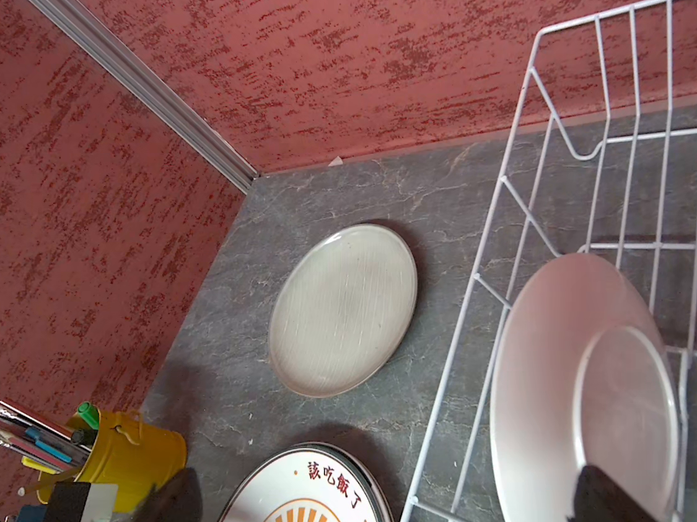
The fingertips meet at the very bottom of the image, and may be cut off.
In this image, how far are the gripper's fingertips from the outer plate at (348, 293) (centimeters)?
=> 41.1 centimeters.
